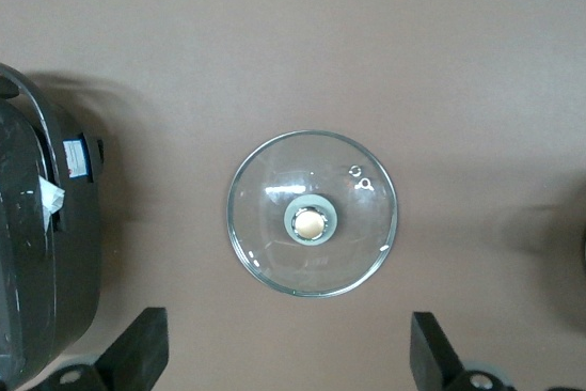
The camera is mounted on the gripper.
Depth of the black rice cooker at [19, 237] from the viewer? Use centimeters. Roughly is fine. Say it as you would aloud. Forty-three centimetres
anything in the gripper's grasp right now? nothing, the jaws are empty
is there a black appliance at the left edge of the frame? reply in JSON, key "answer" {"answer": "yes"}
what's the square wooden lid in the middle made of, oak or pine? The lid in the middle is round and clear, not square or wooden.
